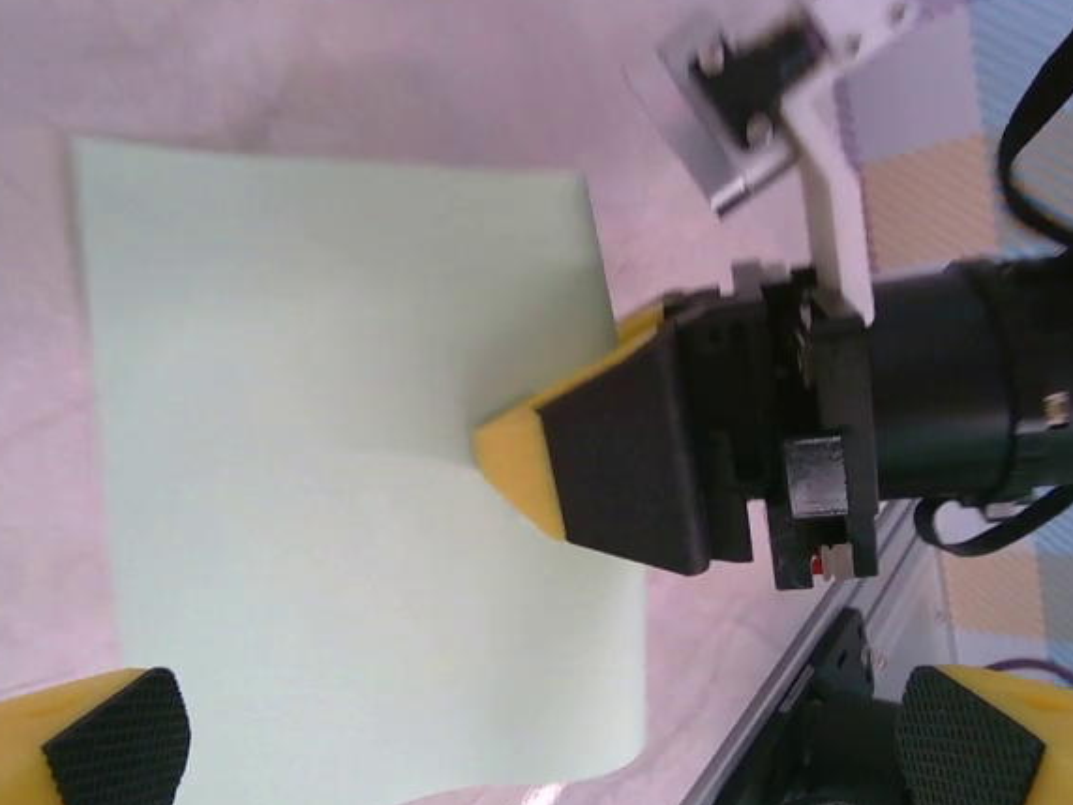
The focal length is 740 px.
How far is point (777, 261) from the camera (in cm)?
44.8
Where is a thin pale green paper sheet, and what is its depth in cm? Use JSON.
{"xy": [379, 640], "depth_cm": 22.6}
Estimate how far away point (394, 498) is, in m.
0.223
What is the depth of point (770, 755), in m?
0.395
